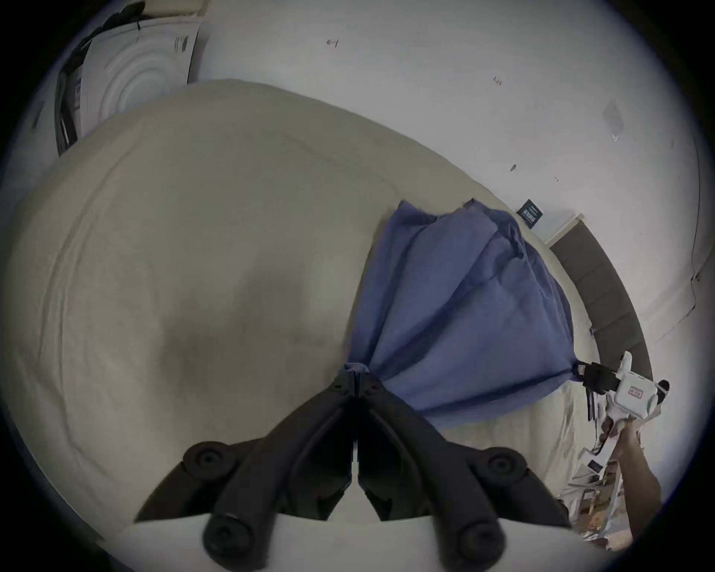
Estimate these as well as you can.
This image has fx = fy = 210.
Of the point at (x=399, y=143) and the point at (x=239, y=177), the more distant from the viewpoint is the point at (x=399, y=143).
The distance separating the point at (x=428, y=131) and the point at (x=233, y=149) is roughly 83.0 cm.
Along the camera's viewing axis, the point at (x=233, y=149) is 22.1 cm out.
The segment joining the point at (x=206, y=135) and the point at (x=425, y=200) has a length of 38.4 cm.
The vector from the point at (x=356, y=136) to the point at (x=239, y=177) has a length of 34.8 cm.
